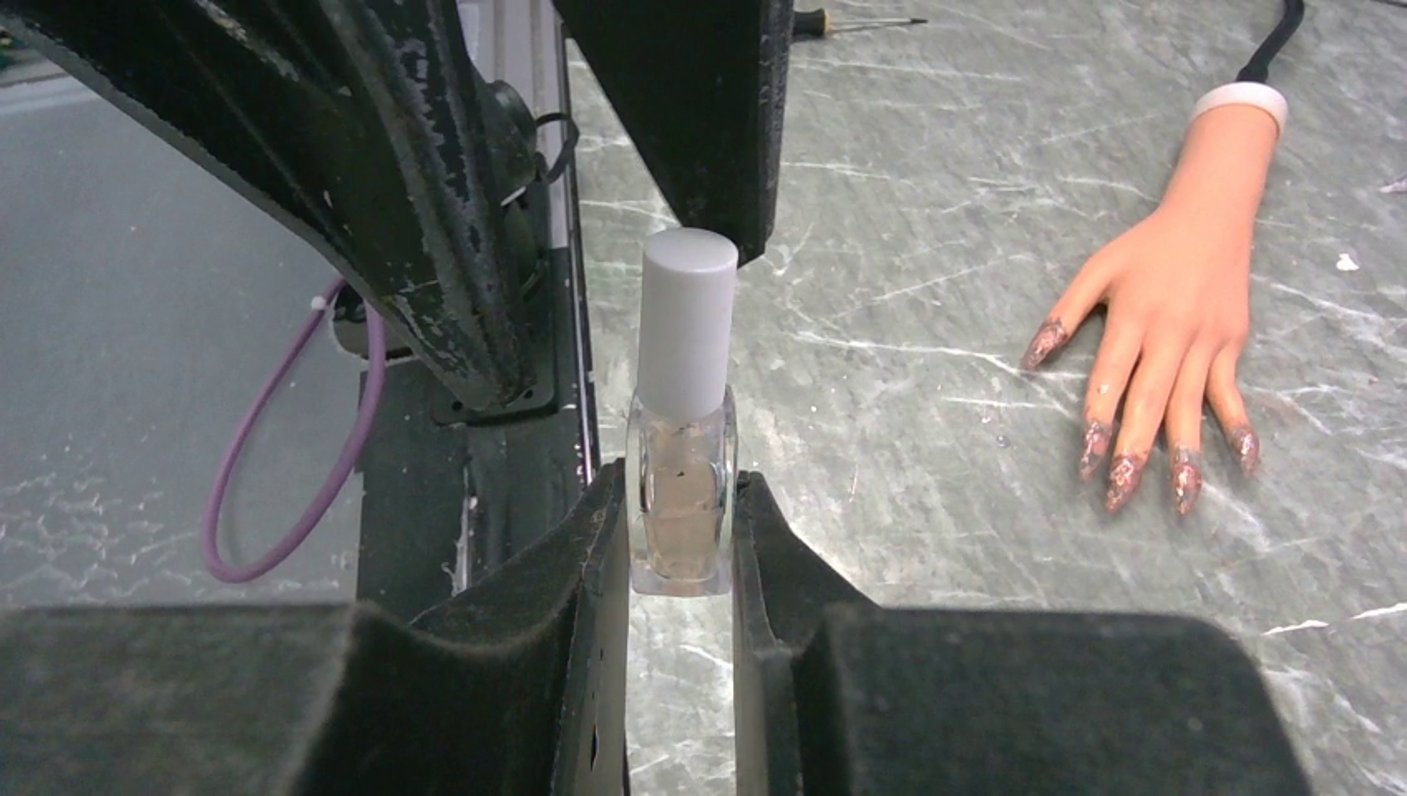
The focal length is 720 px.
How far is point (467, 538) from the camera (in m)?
0.367
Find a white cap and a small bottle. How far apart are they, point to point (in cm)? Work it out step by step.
White cap: at (691, 256), depth ≈ 11.4 cm
Small bottle: at (681, 431), depth ≈ 12.6 cm
Difference in the image plane ≈ 2.8 cm
Depth difference = 12.6 − 11.4 = 1.2 cm
Distance = √(difference in the image plane² + depth difference²) = √(2.8² + 1.2²) = 3.0 cm
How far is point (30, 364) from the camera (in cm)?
44.7
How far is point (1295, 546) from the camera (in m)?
0.333
